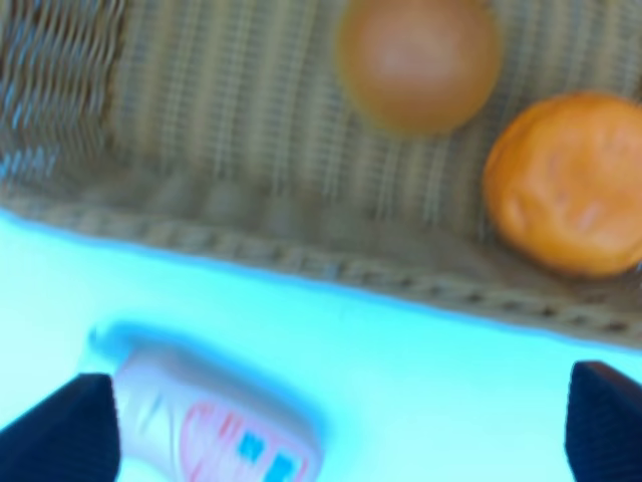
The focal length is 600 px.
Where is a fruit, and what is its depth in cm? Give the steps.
Pixel: (563, 175)
Edges: (562, 95), (562, 272)
Apparent size = 272 - 95 = 177 px
True size ~ 7.3 cm
Depth = focal length * true size / apparent size = 600 * 7.3 / 177 = 24.7 cm
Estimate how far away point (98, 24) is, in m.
0.264
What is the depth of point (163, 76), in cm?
28.4
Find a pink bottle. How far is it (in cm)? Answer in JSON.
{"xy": [195, 424], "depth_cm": 26.1}
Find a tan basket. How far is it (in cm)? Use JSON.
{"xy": [191, 126], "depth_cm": 28.4}
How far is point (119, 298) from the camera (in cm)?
29.2
